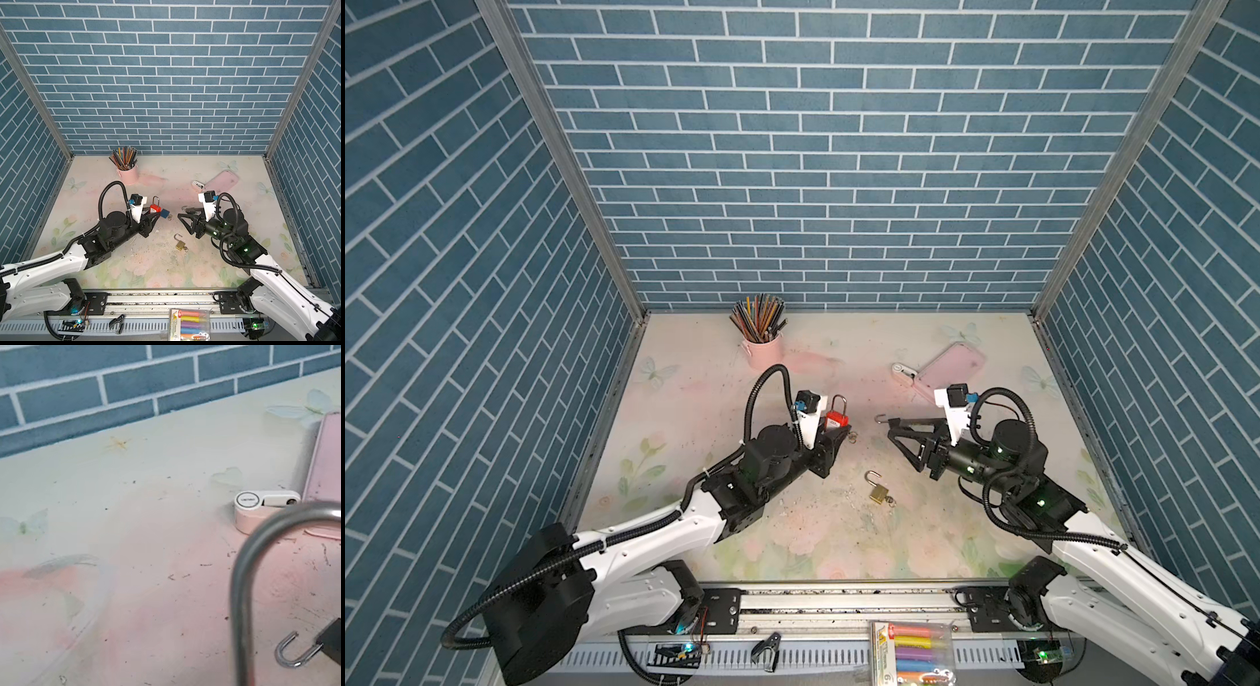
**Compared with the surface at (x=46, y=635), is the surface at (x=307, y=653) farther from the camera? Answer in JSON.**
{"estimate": false}

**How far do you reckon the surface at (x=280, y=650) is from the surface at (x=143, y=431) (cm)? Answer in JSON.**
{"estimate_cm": 33.2}

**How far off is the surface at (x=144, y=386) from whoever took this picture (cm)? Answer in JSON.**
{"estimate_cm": 62.1}

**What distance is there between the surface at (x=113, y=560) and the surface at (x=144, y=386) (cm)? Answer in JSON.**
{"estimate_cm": 27.5}

